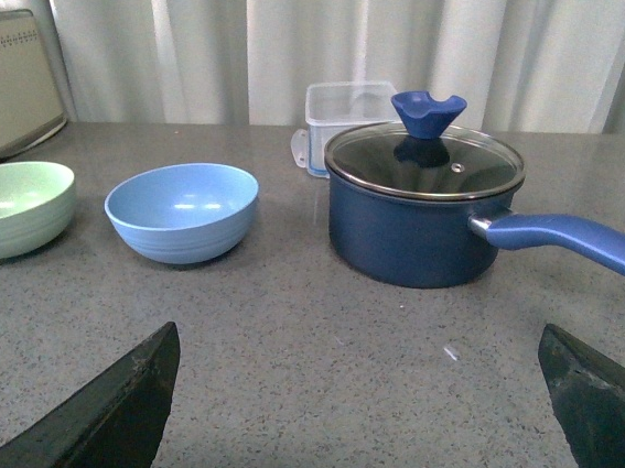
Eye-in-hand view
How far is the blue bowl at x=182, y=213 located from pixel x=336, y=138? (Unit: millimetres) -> 174
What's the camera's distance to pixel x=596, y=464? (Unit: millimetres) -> 82
